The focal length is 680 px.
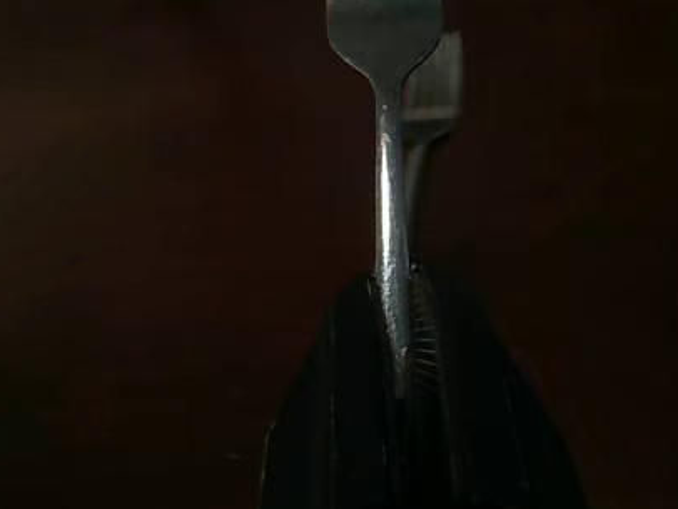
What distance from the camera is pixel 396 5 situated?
127 millimetres

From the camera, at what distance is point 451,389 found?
7.9 cm

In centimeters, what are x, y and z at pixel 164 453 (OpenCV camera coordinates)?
(-5.1, 5.7, 19.9)

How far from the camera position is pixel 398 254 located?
10.5 centimetres

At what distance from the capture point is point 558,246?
0.212 meters

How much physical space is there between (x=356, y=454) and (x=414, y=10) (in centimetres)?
8.7

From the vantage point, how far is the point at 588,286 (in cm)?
20.0

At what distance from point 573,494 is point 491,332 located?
2.3 cm

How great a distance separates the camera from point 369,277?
9.9cm

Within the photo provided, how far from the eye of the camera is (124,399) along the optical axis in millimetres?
218

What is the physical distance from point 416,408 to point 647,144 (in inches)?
7.19

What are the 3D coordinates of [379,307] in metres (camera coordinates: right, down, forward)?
(0.006, 0.007, 0.095)

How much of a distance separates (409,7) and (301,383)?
7.8 cm

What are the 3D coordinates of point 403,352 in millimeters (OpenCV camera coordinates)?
(9, 13, 93)

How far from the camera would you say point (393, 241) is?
10.8 cm

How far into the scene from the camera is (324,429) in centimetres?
7.3
